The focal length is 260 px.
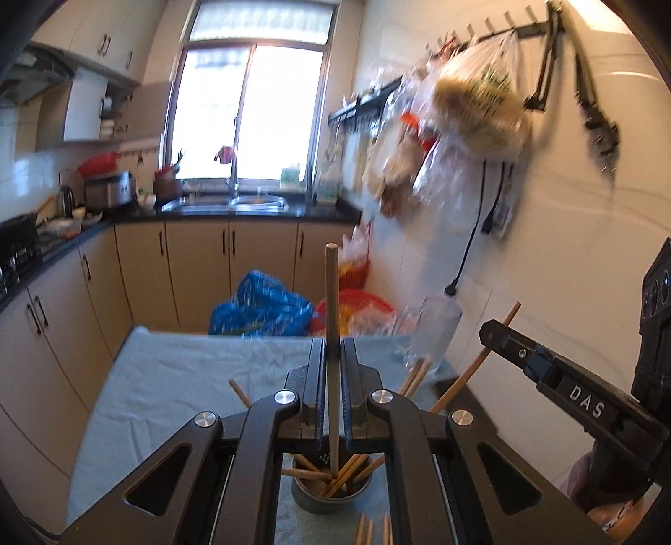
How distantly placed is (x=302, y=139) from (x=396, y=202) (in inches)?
44.48

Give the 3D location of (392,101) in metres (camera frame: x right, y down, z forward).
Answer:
(0.187, -0.565, 0.662)

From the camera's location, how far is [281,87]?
58.17 inches

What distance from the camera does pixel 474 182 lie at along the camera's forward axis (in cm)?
55.4

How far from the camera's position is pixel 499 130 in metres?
0.364

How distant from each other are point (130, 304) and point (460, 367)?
1.763 metres

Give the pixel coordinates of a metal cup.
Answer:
(334, 501)

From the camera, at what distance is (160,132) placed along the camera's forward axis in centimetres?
129.9

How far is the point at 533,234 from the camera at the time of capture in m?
0.422

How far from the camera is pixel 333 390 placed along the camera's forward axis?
0.118 m

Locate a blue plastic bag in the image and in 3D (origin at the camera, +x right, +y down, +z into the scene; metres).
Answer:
(260,306), at (-0.243, 0.091, 0.835)

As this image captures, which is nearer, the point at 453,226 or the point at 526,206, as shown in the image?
the point at 526,206

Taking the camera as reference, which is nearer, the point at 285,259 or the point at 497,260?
the point at 497,260

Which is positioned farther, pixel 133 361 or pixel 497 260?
pixel 497 260

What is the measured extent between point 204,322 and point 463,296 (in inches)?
55.65

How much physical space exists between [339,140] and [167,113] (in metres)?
1.286

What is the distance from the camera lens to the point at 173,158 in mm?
1491

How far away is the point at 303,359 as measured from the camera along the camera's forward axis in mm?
487

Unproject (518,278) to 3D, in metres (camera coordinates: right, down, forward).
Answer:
(0.414, -0.002, 0.468)
